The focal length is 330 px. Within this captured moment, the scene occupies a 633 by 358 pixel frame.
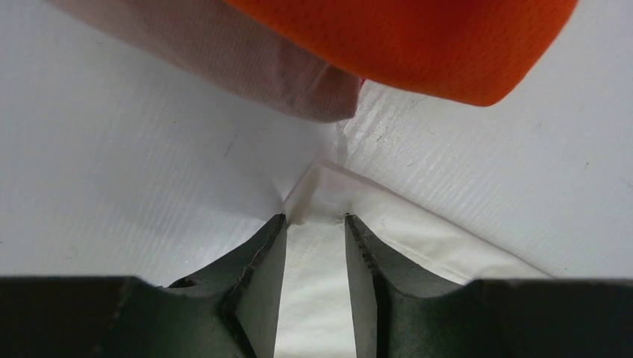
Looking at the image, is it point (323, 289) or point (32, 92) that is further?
point (323, 289)

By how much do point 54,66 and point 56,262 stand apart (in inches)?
3.56

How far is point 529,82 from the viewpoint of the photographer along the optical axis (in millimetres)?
145

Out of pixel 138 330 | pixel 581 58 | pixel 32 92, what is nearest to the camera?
pixel 138 330

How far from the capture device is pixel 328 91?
5.06 inches

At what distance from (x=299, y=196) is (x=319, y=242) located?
29mm

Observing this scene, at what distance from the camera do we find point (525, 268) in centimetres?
20.1

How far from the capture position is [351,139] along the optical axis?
0.483ft

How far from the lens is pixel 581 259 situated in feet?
0.673

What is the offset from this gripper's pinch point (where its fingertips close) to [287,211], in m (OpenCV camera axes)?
(-0.013, -0.004, 0.009)

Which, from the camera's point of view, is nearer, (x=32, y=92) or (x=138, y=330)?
(x=138, y=330)

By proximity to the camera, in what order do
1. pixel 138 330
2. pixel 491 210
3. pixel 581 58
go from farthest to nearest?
1. pixel 491 210
2. pixel 581 58
3. pixel 138 330

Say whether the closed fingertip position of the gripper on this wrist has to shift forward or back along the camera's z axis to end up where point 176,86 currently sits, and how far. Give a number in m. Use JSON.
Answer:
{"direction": "back", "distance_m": 0.021}

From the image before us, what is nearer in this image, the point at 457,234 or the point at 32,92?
the point at 32,92

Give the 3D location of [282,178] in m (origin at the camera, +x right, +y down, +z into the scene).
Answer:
(-0.017, -0.001, 0.151)

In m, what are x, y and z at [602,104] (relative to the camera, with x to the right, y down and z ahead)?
(0.135, -0.037, 0.155)

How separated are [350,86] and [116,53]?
0.285ft

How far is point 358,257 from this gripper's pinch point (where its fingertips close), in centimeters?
4.0

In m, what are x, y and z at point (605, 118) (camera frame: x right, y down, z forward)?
(0.140, -0.031, 0.159)

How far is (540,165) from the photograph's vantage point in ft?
0.549

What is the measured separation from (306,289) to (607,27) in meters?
0.185

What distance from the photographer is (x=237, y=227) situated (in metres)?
0.159

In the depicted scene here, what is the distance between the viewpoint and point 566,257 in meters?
0.202

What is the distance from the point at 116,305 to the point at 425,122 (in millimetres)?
139

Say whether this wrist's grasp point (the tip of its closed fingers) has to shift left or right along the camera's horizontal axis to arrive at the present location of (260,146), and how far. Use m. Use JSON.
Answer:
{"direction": "left", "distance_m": 0.024}

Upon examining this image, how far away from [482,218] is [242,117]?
0.446 ft

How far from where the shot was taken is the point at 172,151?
138mm
